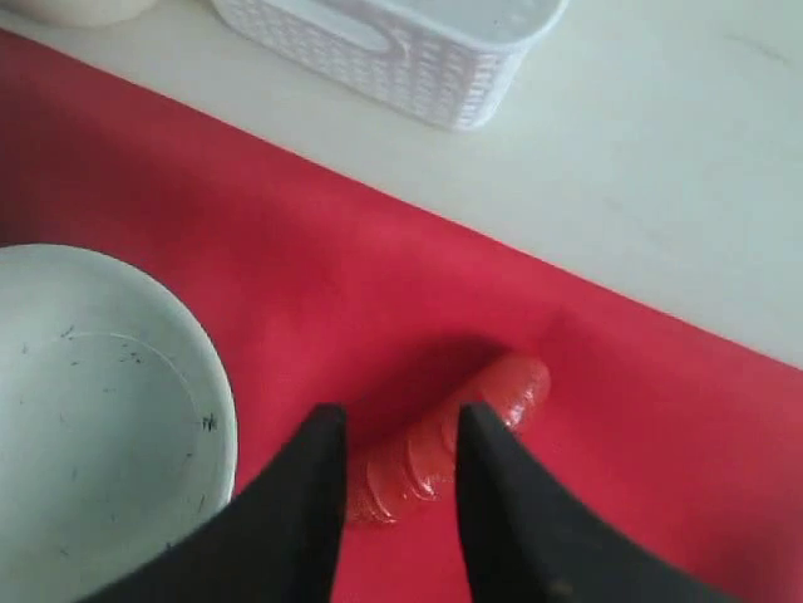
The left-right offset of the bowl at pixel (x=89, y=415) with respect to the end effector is 11.7 centimetres left.
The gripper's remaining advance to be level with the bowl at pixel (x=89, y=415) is 10.2 centimetres.
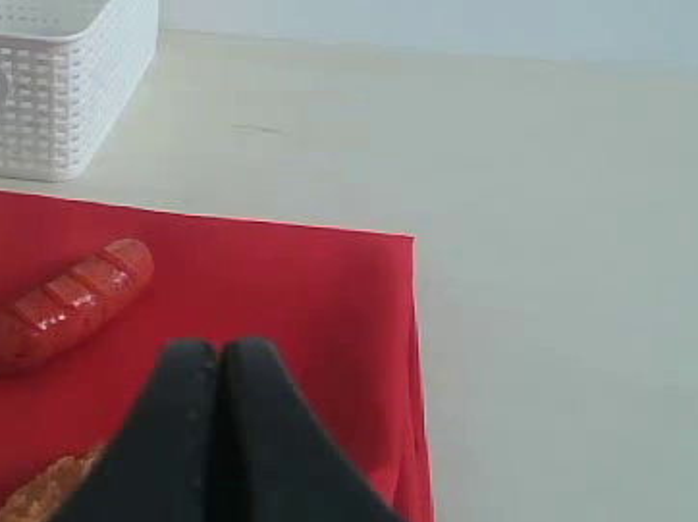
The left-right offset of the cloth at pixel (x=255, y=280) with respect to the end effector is 2.1 centimetres right.
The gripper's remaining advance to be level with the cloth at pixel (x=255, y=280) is 28.1 centimetres.
